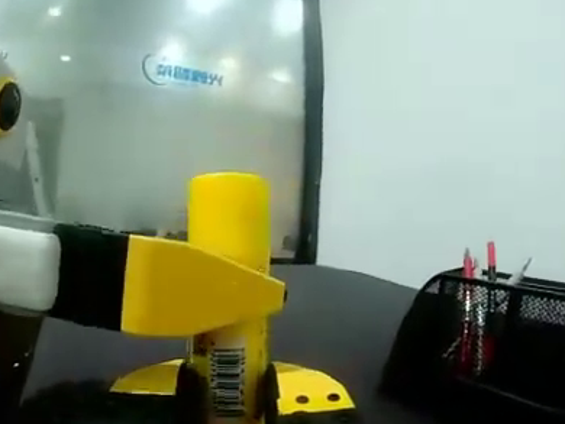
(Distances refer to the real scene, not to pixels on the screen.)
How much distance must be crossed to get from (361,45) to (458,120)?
42.2 cm

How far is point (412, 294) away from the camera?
0.602 meters

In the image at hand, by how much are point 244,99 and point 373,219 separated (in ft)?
1.685

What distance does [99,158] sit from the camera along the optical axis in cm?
68.6

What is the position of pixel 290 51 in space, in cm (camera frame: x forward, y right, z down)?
(97.0, 4.5, -56.1)

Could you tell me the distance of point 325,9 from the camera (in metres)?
0.966

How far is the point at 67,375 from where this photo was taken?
6.60 inches

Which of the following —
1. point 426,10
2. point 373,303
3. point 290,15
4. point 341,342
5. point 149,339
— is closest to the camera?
point 149,339

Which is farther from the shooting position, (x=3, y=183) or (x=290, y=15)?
(x=290, y=15)

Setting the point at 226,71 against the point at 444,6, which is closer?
the point at 444,6

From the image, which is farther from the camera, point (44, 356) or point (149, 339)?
point (149, 339)

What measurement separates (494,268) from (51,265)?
335 mm

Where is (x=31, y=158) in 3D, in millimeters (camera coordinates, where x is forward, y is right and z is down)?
(583, -635, -148)

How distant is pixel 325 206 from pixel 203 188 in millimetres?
876

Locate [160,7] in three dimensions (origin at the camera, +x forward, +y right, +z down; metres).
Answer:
(0.732, -0.344, -0.636)

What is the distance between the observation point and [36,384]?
140 millimetres

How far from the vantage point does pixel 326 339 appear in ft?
1.098

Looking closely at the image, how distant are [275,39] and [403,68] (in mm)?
465

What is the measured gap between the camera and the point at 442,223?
24.20 inches

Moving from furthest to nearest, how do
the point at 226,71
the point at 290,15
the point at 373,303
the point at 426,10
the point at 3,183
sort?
the point at 290,15 → the point at 226,71 → the point at 426,10 → the point at 373,303 → the point at 3,183

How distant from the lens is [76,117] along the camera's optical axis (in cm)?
64.2

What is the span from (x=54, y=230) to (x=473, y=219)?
66.8 cm

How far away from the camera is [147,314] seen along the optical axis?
0.067m
